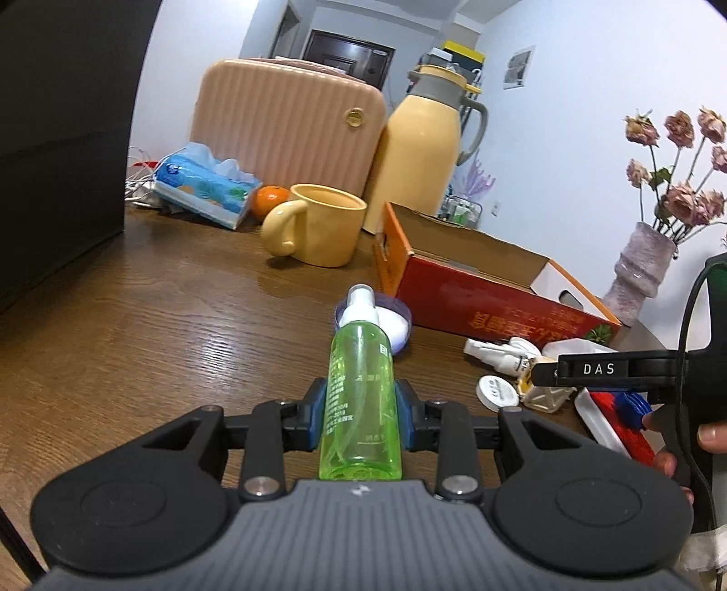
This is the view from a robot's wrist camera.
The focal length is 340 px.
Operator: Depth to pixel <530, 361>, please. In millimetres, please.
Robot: 284 mm or so.
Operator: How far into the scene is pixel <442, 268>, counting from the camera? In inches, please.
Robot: I'd estimate 12.2 in.
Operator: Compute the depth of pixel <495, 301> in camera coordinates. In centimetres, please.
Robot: Maybe 33.1 cm.
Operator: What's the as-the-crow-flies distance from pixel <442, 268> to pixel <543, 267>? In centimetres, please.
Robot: About 36.2 cm apart.
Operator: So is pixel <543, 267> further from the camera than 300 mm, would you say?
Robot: yes
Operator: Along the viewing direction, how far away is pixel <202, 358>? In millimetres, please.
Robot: Pixel <202, 358> sits about 220 mm away.
